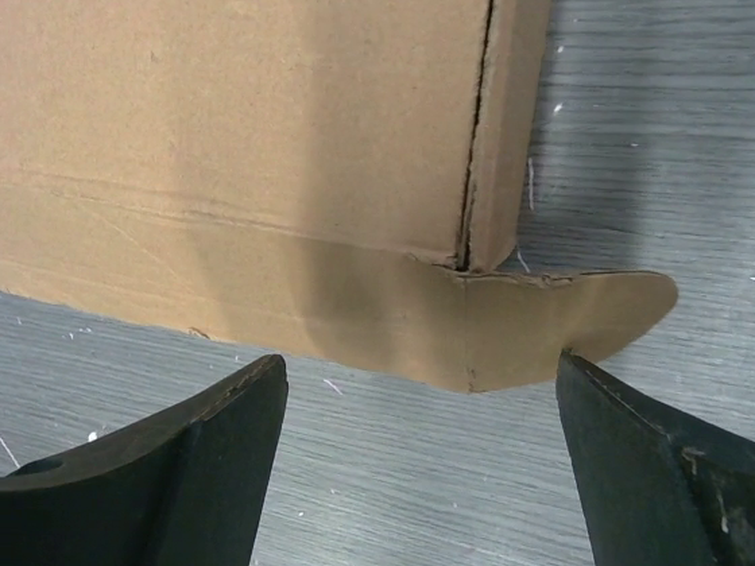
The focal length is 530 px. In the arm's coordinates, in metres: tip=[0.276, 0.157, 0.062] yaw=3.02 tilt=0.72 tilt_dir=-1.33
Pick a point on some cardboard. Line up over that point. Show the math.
Cardboard: at (264, 158)
Where the gripper would land: (416, 363)
Gap right in the picture ~ -0.033 m
Gap up in the picture ~ 0.055 m
Picture right, in the arm's axes = (cos(yaw), sin(yaw)) = (cos(3.02), sin(3.02)) = (-0.993, 0.121)
Picture up, in the arm's axes = (-sin(yaw), cos(yaw)) = (-0.121, -0.993)
Move = gap right * picture right + gap up * picture up = -0.033 * (-0.993, 0.121) + 0.055 * (-0.121, -0.993) = (0.026, -0.059) m
New position = tip + move = (0.276, 0.157) + (0.026, -0.059) = (0.302, 0.098) m
Length of the move = sqrt(0.026**2 + (-0.059)**2) = 0.064 m
Lined up before the move (within 0.02 m)? 0.064 >= 0.02, so no
